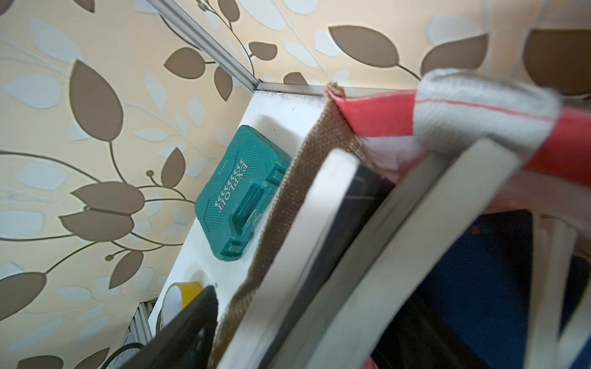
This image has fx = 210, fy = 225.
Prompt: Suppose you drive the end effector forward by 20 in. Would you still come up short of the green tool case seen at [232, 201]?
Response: no

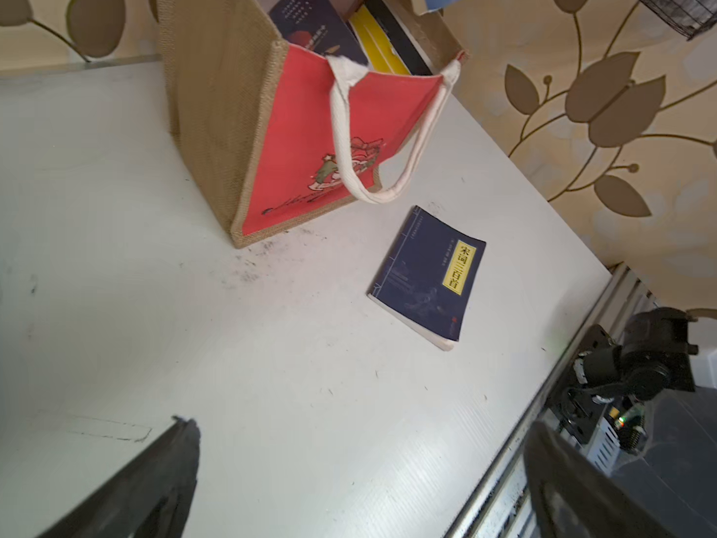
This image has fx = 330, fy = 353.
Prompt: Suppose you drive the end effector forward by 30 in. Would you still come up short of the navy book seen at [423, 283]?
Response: no

